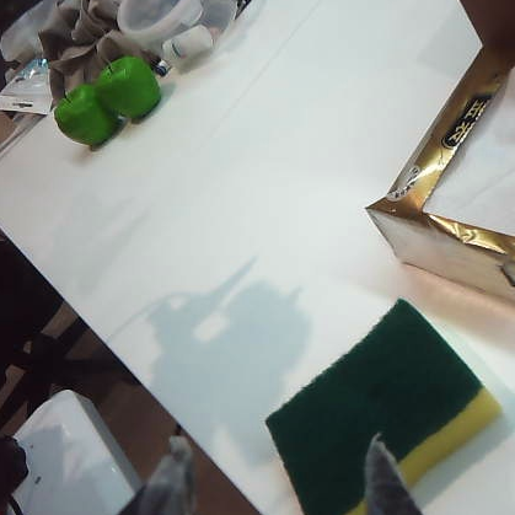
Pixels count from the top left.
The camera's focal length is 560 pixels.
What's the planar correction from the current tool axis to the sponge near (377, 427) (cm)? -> Right by 2.7 cm / down by 13.4 cm.
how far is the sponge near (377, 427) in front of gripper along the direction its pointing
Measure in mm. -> Approx. 116 mm.
